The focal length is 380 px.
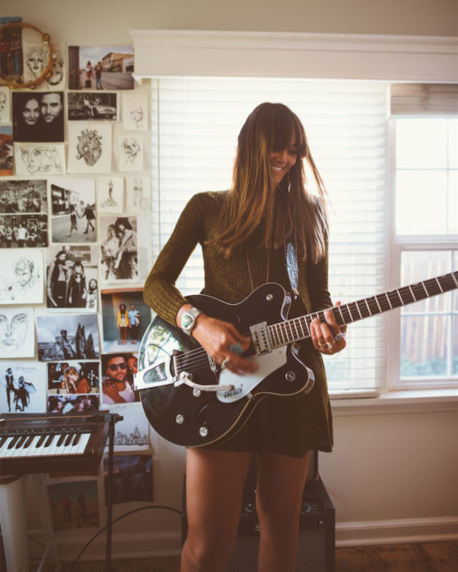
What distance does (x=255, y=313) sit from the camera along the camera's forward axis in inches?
43.0

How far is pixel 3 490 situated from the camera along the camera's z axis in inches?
53.9

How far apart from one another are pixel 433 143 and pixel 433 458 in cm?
167

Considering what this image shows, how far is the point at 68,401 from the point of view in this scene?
6.01 ft

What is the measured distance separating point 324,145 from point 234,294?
112 centimetres

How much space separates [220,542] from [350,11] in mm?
2296

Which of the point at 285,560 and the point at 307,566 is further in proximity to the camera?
the point at 307,566

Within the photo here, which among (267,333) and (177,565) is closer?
(267,333)

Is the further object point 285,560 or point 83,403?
point 83,403

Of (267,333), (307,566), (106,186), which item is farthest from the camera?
(106,186)

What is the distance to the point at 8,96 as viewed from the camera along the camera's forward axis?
1.80 meters

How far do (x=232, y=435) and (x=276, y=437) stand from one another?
0.13 metres

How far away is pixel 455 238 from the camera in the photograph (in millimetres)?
2035

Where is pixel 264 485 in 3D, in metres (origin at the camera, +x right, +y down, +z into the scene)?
(0.10, 0.59, 1.11)

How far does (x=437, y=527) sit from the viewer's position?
1965 millimetres

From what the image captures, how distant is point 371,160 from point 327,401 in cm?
129

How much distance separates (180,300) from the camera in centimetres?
110

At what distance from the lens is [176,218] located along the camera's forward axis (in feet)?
6.08

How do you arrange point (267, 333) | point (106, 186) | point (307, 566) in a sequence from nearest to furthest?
point (267, 333) < point (307, 566) < point (106, 186)

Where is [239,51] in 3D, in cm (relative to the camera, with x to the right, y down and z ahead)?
(5, -106, 171)

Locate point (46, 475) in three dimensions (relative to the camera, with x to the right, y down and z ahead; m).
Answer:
(-0.86, 0.90, 1.78)

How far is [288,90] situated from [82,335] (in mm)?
1561

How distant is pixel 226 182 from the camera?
186cm
